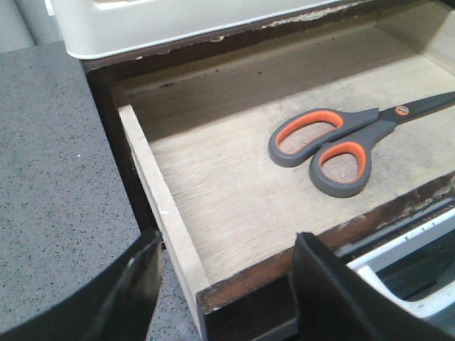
To line the scissors at (357, 131) up with the gripper, the robot's other arm would have to move it in this image to the left.
Which way the drawer at (202, 110) moves to reach the scissors at (357, 131), left or right in the image: right.
